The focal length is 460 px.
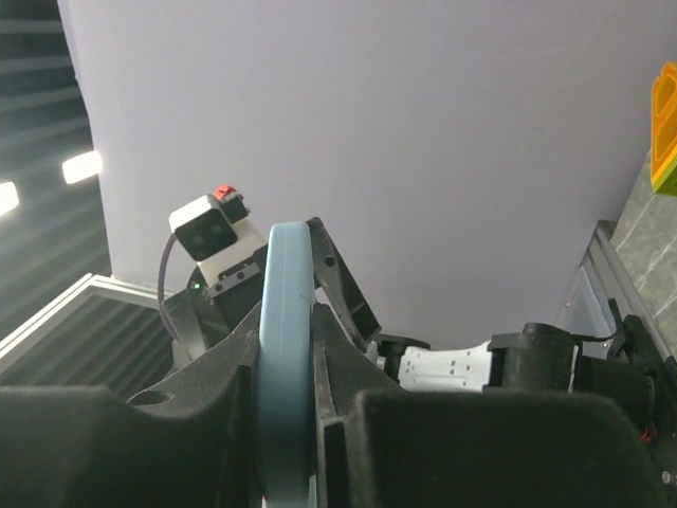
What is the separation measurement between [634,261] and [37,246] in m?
2.73

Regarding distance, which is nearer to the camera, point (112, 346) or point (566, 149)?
point (566, 149)

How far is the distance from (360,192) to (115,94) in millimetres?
447

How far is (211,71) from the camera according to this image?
69.3cm

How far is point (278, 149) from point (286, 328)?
655 mm

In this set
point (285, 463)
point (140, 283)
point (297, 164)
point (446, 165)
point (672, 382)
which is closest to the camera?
point (285, 463)

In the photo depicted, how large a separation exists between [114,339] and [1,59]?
188.3 cm

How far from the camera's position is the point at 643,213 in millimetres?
557

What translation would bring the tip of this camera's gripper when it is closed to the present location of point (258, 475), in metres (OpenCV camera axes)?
(-0.002, 0.029, -0.052)

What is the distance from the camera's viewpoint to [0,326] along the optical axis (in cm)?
230.5

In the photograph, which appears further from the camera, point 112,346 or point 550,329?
point 112,346

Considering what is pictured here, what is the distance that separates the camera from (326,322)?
120 millimetres

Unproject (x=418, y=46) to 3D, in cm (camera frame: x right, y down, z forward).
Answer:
(10.5, -27.5, 61.0)

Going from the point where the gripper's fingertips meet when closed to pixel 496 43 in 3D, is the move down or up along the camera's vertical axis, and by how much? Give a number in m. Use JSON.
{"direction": "up", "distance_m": 0.283}

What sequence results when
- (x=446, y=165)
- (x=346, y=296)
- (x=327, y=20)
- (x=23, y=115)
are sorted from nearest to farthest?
(x=346, y=296) → (x=327, y=20) → (x=446, y=165) → (x=23, y=115)

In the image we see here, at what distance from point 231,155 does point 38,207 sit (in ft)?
7.09

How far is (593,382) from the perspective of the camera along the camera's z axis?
443 millimetres

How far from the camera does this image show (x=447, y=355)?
561mm

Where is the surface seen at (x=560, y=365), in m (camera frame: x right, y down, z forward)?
(0.204, 0.103, 0.435)

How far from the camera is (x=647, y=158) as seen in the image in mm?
567

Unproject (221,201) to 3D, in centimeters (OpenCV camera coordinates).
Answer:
(-9.2, -4.1, 35.6)

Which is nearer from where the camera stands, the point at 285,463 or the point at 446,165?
the point at 285,463

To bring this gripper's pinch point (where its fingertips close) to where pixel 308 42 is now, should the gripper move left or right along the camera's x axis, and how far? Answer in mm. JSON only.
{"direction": "left", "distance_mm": 29}

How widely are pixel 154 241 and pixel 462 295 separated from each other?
59.1 cm

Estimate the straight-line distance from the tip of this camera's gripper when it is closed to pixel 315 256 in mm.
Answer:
194

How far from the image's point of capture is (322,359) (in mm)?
94

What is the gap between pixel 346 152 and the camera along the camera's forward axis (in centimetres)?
70.9
